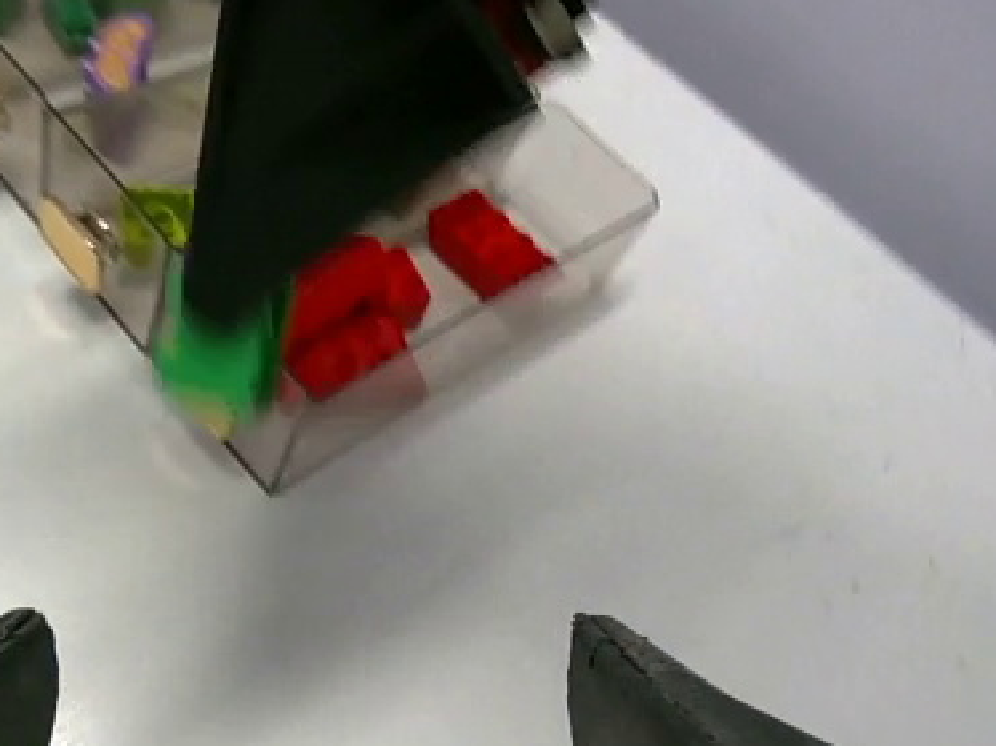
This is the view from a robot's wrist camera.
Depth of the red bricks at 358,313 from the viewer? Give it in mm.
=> 442 millimeters.
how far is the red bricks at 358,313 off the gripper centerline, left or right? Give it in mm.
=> 9 millimeters right.
